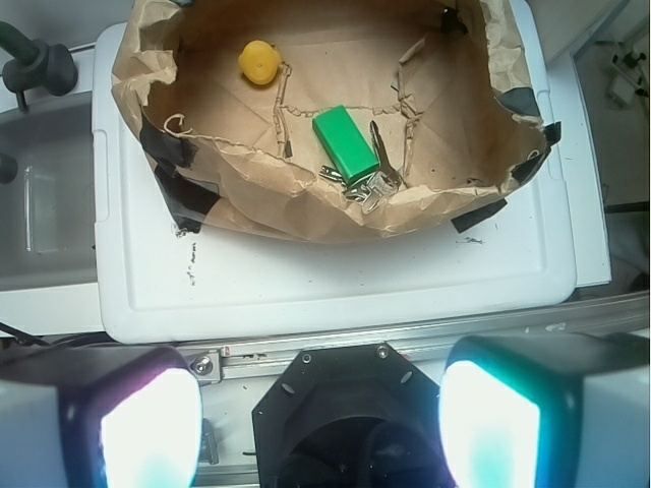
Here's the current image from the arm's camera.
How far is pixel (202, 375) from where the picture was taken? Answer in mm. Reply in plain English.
The camera sees pixel (202, 375) at a depth of 279 mm.

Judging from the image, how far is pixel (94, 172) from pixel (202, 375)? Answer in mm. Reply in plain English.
The distance separating pixel (94, 172) and pixel (202, 375) is roughly 211 mm.

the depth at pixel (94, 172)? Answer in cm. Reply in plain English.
The distance from the camera to pixel (94, 172) is 30.2 cm.

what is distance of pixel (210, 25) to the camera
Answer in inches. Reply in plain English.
In camera coordinates, pixel (210, 25) has a depth of 11.2 in.

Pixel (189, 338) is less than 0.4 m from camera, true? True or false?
True

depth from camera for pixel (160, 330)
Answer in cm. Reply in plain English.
From where the picture was taken, pixel (160, 330) is about 28.3 cm away.

